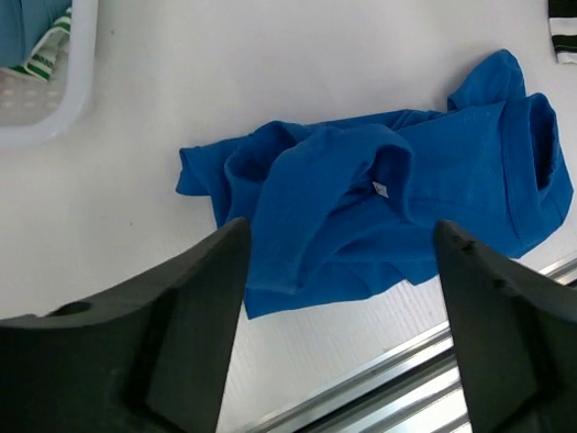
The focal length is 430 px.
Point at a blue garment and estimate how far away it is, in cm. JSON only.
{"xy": [499, 168], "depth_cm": 34.5}
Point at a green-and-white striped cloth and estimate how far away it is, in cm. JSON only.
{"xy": [40, 64], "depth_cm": 31.8}
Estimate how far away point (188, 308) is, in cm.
8.9
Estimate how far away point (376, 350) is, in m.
0.36
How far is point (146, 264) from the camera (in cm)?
33.9
